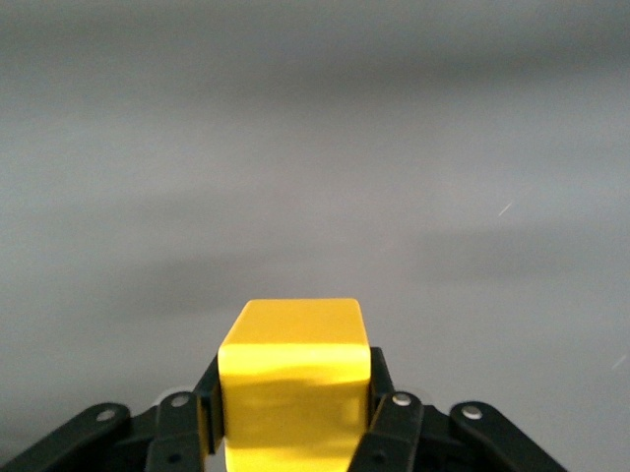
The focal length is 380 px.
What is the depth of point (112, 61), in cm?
33.8
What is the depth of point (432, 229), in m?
0.380
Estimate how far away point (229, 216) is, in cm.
37.9
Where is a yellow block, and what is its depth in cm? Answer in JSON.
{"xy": [293, 356], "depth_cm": 12.1}
